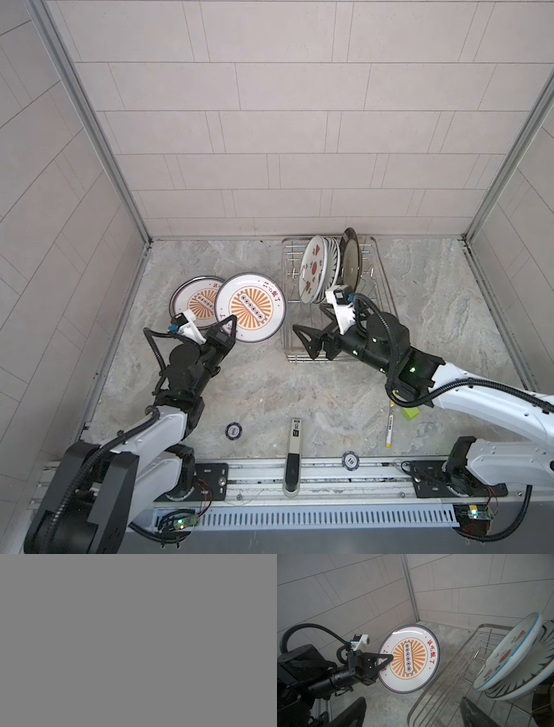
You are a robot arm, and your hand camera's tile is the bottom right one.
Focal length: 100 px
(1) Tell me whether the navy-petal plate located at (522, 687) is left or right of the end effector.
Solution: right
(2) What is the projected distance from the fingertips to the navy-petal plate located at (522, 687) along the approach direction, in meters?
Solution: 0.050m
